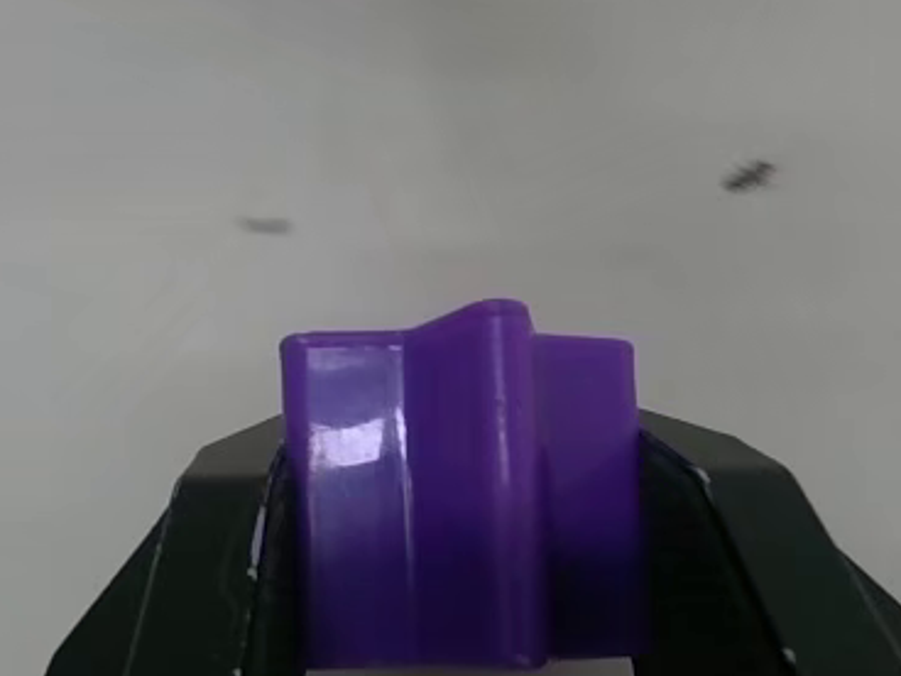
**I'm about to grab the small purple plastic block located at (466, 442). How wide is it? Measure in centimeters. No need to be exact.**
3 centimeters

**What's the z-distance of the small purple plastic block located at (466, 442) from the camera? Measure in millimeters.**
78 millimeters

